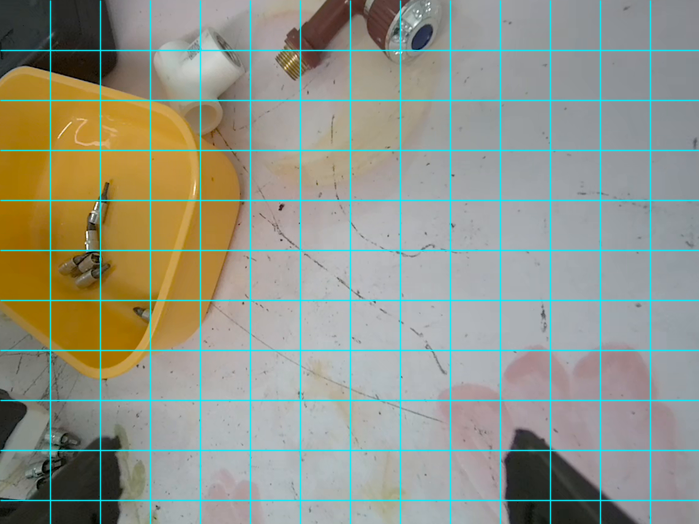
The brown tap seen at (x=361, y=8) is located 9 inches from the end effector's fingertips.
